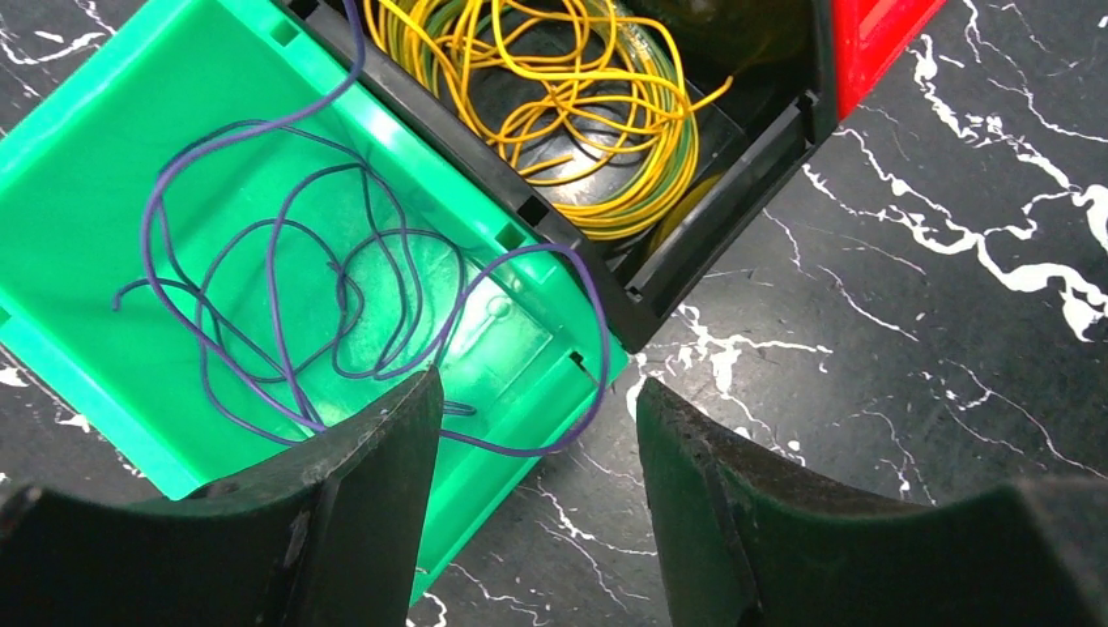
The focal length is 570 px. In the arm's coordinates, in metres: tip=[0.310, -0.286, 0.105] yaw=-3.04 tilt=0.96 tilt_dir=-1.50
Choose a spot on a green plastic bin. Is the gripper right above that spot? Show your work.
Green plastic bin: pixel (209, 62)
Where the gripper would land: (530, 381)
Offset right in the image ≈ -0.104 m
Offset up in the image ≈ 0.102 m
Image right, in the arm's axes = (cos(yaw), sin(yaw)) = (cos(-3.04), sin(-3.04)) = (-0.995, -0.101)
Image up, in the arm's axes = (-sin(yaw), cos(yaw)) = (0.101, -0.995)
Move = offset right × image right + offset up × image up = -0.104 × (-0.995, -0.101) + 0.102 × (0.101, -0.995) = (0.114, -0.091) m
Target = tip + move = (0.310, -0.286) + (0.114, -0.091) = (0.424, -0.377) m
Distance to move = √(0.114² + (-0.091)²) = 0.146 m
Lined up (within 0.02 m)? 0.146 ≥ 0.02, so no
